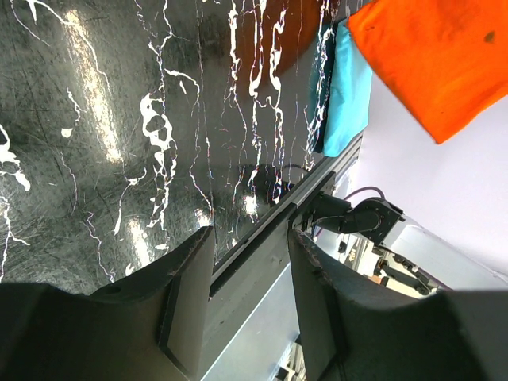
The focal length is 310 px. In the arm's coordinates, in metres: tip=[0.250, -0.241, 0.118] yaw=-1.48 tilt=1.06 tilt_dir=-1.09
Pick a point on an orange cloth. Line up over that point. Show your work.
Orange cloth: at (438, 51)
Going straight down, the gripper lands at: (108, 177)
Gap right in the picture ≈ 0.417 m
Gap up in the picture ≈ 0.051 m
Picture right, in the arm's axes = (cos(yaw), sin(yaw)) = (cos(-1.48), sin(-1.48)) = (0.091, -0.996)
Picture up, in the arm's axes = (-sin(yaw), cos(yaw)) = (0.996, 0.091)
Move = gap right × picture right + gap up × picture up = 0.417 × (0.091, -0.996) + 0.051 × (0.996, 0.091) = (0.089, -0.411) m
Target = tip + move = (0.250, -0.241) + (0.089, -0.411) = (0.339, -0.652) m
Distance to move = √(0.089² + (-0.411)²) = 0.421 m
Lined up before moving (within 0.02 m)? 0.421 ≥ 0.02, so no
